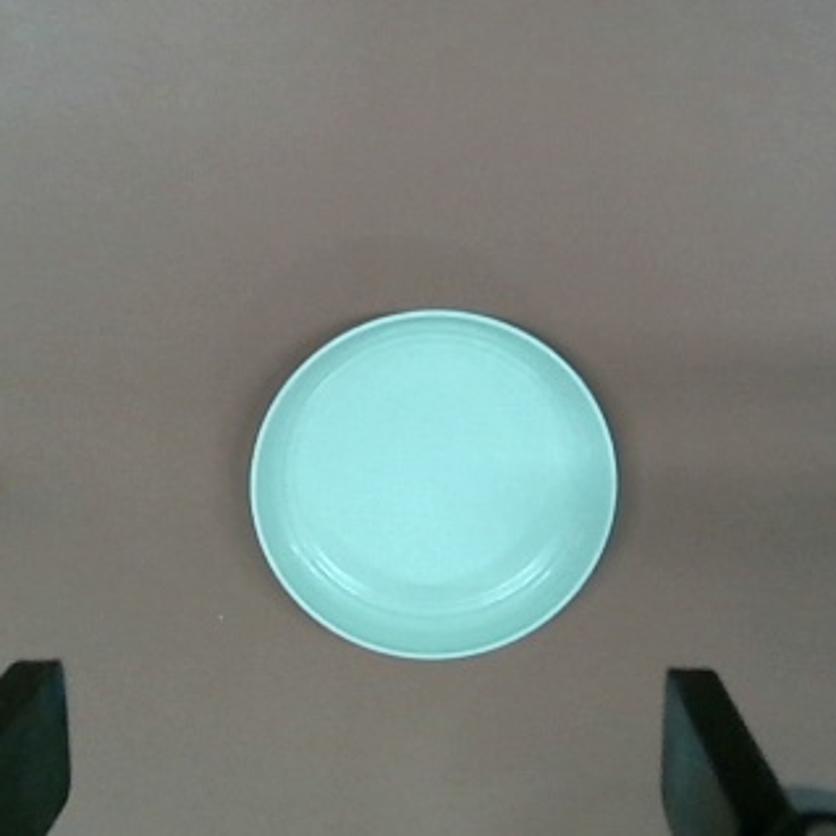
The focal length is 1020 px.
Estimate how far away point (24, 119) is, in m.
0.533
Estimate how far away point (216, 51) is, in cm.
52.8
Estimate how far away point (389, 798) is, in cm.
61.1
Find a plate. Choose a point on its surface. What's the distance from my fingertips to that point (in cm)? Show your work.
Where the fingertips would meet: pixel (374, 690), depth ≈ 16.4 cm
Plate: pixel (431, 475), depth ≈ 56.8 cm
Ahead = object depth - fingertip depth = 56.8 - 16.4 = 40.4 cm
Right of the fingertips ≈ 0.5 cm
Down from the fingertips ≈ 2.7 cm
Distance = √(ahead² + right² + down²) = √(40.4² + 0.5² + 2.7²) = 40.5 cm
